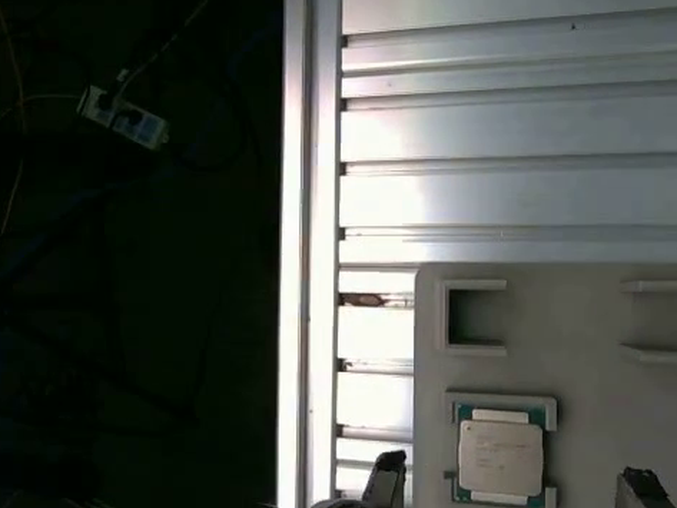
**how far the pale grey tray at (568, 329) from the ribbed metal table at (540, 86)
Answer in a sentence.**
The ribbed metal table at (540, 86) lies at a distance from the pale grey tray at (568, 329) of about 0.137 m.

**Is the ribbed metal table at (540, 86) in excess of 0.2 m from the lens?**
Yes.

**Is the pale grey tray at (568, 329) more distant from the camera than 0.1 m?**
Yes.

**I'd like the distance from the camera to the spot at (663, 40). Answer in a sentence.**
From the viewpoint of this photo, the spot at (663, 40) is 0.315 m away.

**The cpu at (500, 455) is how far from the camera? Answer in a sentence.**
Along the camera's viewing axis, the cpu at (500, 455) is 0.300 m out.

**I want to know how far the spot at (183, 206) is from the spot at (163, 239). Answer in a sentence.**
From the spot at (183, 206) to the spot at (163, 239) it is 0.085 m.

